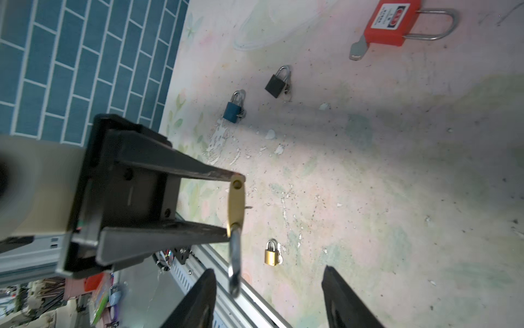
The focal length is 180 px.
Prompt: Looking at the gripper, is the black padlock seen at 276,84 off to its left or its right?
Response: right

Prompt: The black padlock seen at 276,84 relative to the end effector axis, up/down, as seen from the wrist camera (millimetres)? Positive means up.
Response: 70

Prompt: How far should you strafe to line up with the blue padlock seen at 232,109 (millimetres)? Use signs: + is right.
Response: -65

Prompt: What distance is the black padlock seen at 276,84 from the camera at (millimetres)?
Response: 324

Prompt: In the camera's picture, would you move the gripper up or down to point at the blue padlock seen at 232,109?
Response: up

Prompt: Is the blue padlock seen at 232,109 beyond where the jaws end up after a 800 millimeters advance along their pointing direction? Reply YES or NO.
Response: NO

